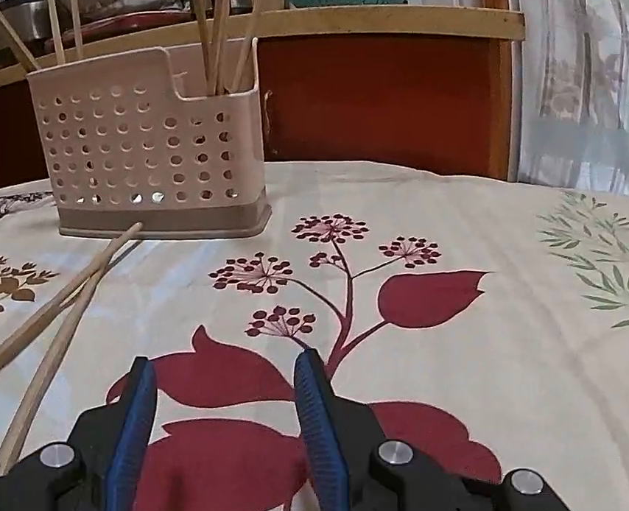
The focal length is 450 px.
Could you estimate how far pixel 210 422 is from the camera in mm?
171

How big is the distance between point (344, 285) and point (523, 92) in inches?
48.12

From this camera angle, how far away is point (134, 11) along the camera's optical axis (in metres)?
0.882

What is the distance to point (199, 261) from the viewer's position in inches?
11.87

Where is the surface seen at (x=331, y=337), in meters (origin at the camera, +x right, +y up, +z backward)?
(0.009, -0.041, -0.224)

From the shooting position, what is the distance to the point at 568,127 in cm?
118.5

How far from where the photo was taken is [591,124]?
115.0cm

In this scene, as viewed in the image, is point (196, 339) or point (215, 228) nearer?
point (196, 339)

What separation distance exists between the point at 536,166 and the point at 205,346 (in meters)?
1.341

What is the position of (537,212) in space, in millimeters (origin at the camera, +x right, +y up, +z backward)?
(205, 38, -375)

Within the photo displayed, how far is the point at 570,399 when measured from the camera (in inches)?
6.85

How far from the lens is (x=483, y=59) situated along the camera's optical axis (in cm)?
54.1

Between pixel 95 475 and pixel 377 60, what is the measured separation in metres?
0.615

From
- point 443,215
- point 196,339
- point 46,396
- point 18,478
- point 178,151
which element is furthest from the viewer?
point 443,215

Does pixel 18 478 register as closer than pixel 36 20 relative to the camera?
Yes

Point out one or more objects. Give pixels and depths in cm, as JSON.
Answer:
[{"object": "kitchen counter", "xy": [367, 18], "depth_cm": 54.5}, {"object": "round table", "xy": [552, 350], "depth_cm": 20.7}]

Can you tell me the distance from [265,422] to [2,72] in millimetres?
1007

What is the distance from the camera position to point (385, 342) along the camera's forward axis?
0.219 meters
